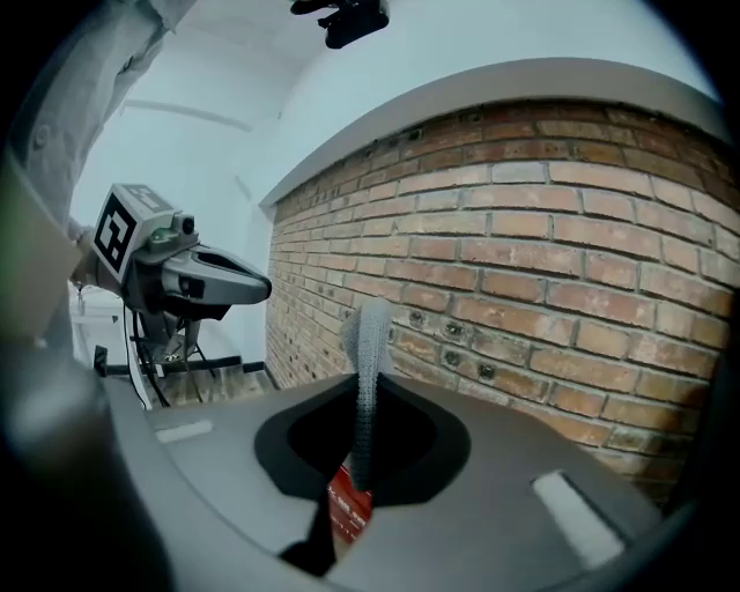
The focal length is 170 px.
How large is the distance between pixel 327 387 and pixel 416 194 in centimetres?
47.1

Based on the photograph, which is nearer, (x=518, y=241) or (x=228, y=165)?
(x=518, y=241)

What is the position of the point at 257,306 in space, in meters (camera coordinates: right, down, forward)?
(-0.939, 0.142, 1.312)

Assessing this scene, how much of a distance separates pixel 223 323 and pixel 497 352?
1787mm

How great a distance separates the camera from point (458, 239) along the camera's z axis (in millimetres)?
345

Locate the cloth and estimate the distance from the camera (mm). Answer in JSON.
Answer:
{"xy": [367, 382], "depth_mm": 90}

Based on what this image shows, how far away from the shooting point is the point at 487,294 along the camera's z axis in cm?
30.4

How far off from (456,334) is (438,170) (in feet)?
1.297

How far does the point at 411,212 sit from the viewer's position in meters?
0.430

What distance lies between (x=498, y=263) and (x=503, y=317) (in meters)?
0.104

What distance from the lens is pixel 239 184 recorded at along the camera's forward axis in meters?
1.088

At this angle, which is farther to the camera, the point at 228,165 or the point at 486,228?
the point at 228,165

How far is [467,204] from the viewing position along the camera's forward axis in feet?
1.077

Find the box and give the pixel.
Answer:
(347, 509)

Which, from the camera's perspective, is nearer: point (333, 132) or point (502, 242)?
point (502, 242)

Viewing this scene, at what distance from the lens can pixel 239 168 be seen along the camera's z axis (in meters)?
1.055

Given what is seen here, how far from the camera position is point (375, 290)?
19.98 inches

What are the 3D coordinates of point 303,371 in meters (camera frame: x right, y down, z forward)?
(-0.349, 0.432, 0.842)

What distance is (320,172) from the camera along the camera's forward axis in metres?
0.772
